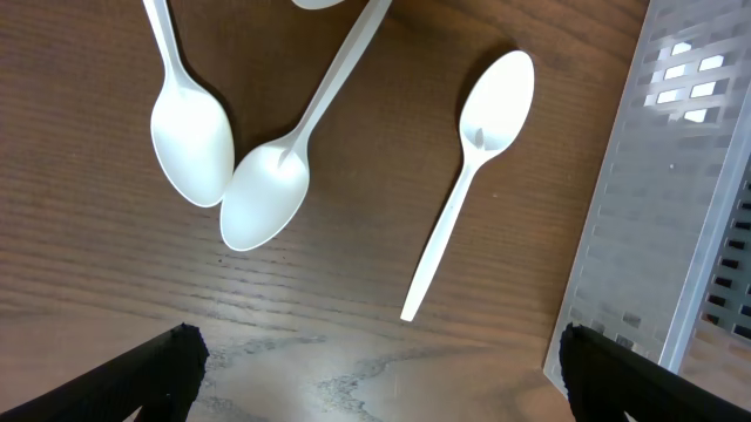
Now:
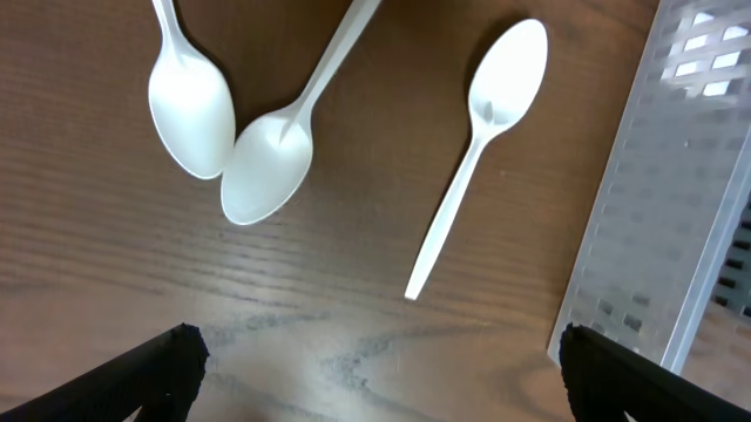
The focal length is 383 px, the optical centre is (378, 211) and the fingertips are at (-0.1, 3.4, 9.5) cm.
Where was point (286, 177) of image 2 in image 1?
[284, 204]
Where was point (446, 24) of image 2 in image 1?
[437, 55]
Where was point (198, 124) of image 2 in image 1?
[198, 154]
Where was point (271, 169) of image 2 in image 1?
[269, 196]
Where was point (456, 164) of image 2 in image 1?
[449, 188]
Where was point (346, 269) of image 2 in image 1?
[343, 291]
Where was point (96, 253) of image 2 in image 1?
[97, 280]
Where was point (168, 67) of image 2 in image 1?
[170, 99]
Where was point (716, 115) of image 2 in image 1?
[695, 141]
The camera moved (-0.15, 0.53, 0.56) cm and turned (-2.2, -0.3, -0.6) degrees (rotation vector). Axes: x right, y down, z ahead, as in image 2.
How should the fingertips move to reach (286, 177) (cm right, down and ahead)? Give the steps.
In image 1: (284, 204)
Lens distortion: small
Corrected for the turn = (284, 204) rotated by (2.2, 0.3, 0.6) degrees = (286, 188)
Parallax in y = 188 - 177 = 11 px
Pixels from centre = 188 - 211 = -23 px
Depth = (focal length * move down - pixels from centre * move ahead) / parallax = (383 * 0.53 - (-23) * 0.56) / 11 = (202.99 - (-12.88)) / 11 = 215.87 / 11 = 19.6 cm
Right of the camera = (x - centre x) * depth / focal length = (286 - 378) * 19.6 / 383 = -4.7 cm
Down from the camera = (y - centre y) * depth / focal length = (177 - 211) * 19.6 / 383 = -1.7 cm
Offset = (right, down, depth) - fingertips = (-4.7, -1.7, 19.6) - (-0.1, 3.4, 9.5) = (-4.6, -5.1, 10.1) cm
Would the fingertips close on that exact spot? no
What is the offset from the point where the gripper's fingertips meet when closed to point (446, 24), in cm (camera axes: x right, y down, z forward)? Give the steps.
In image 1: (437, 55)
Lens distortion: small
Corrected for the turn = (437, 55) rotated by (2.2, 0.3, 0.6) degrees = (442, 38)
Parallax in y = 38 - 24 = 14 px
Pixels from centre = 38 - 211 = -173 px
Depth = (focal length * move down - pixels from centre * move ahead) / parallax = (383 * 0.53 - (-173) * 0.56) / 14 = (202.99 - (-96.88)) / 14 = 299.87 / 14 = 21.4 cm
Right of the camera ≈ 3.8 cm
Down from the camera ≈ -10.6 cm
Offset = (right, down, depth) - fingertips = (3.8, -10.6, 21.4) - (-0.1, 3.4, 9.5) = (3.9, -14.0, 11.9) cm
Would the fingertips close on that exact spot? no
